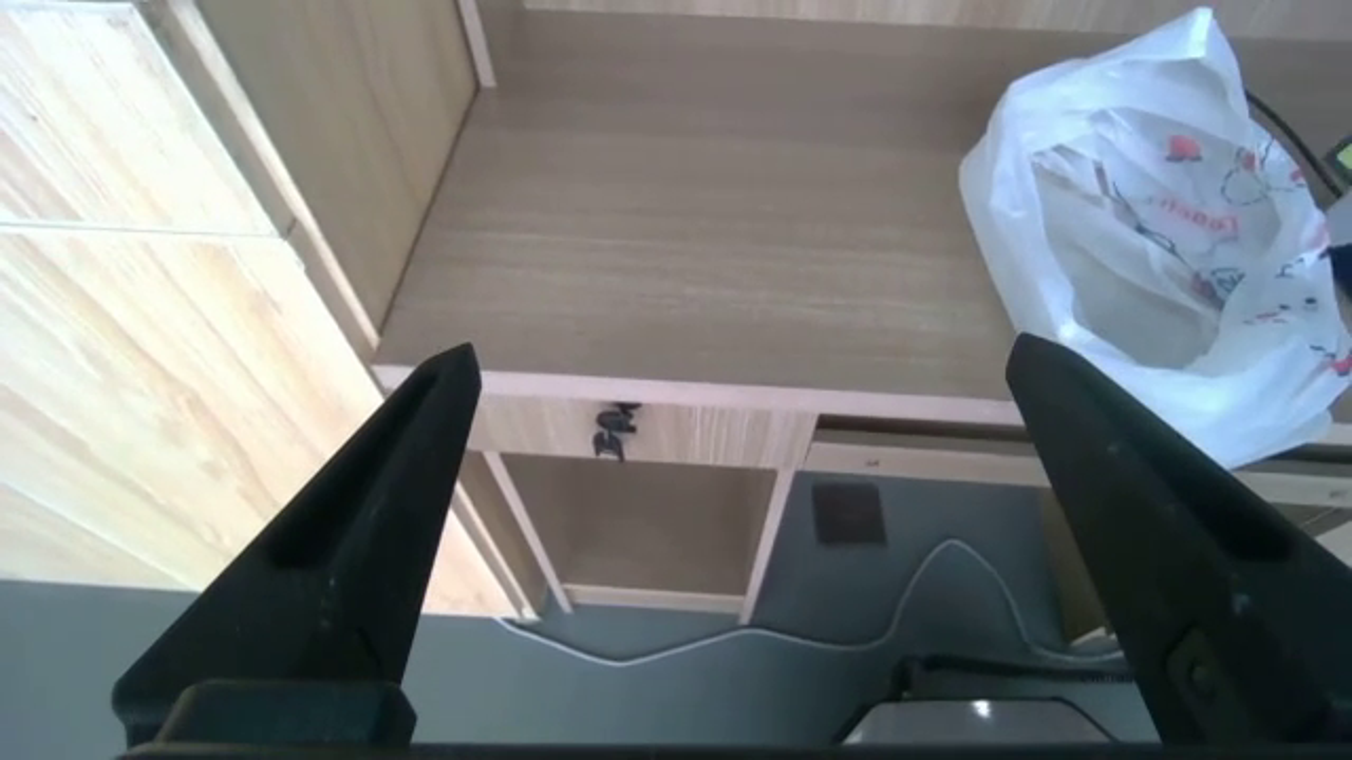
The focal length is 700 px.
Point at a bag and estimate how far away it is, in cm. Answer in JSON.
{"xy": [1152, 233], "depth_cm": 55.7}
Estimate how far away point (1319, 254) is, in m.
0.477
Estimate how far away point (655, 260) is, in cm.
53.3
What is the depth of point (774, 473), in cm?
70.9
